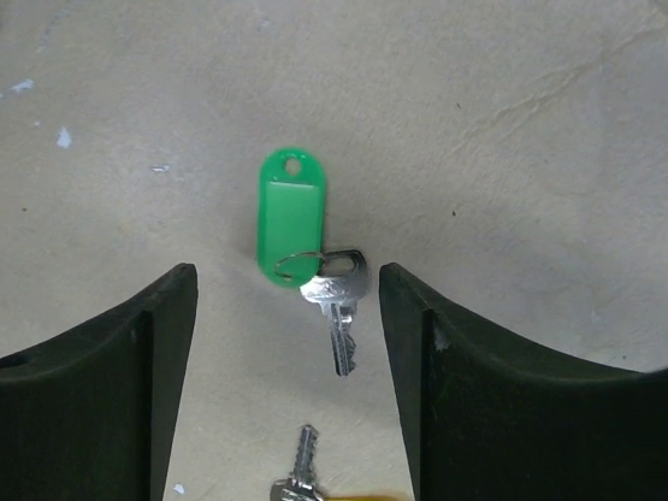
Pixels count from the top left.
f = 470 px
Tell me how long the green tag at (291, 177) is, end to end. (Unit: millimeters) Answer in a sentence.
The physical length of the green tag at (291, 177) comes to roughly 48 millimeters.

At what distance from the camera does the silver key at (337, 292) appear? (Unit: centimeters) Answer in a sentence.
Measured from the camera, the silver key at (337, 292) is 16.8 centimeters away.

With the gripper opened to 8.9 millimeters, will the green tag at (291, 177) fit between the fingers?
no

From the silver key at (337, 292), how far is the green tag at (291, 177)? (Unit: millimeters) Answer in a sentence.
The segment joining the silver key at (337, 292) and the green tag at (291, 177) has a length of 44 millimeters.

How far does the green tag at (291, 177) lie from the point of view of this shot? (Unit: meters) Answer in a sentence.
The camera sees the green tag at (291, 177) at a depth of 0.156 meters.

